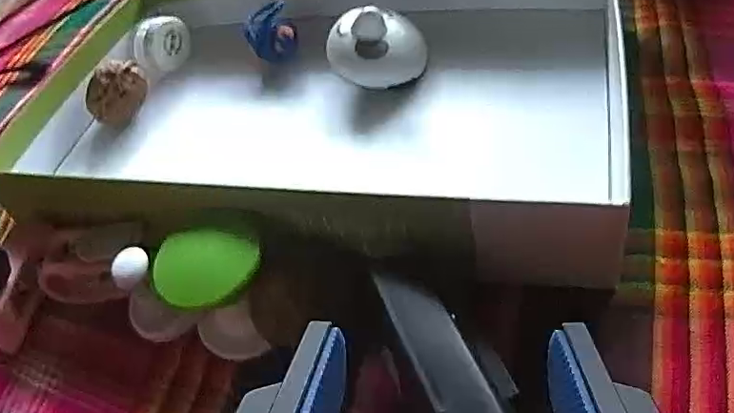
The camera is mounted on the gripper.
Question: Working rightmost-first in the camera view, which should be grasped before the other, the white round gadget at (378, 48) or the brown ball at (119, 86)?
Answer: the white round gadget

Question: Left or right: which direction should I push the brown ball at (119, 86) to close its gap with the photo's centre line?
Answer: right

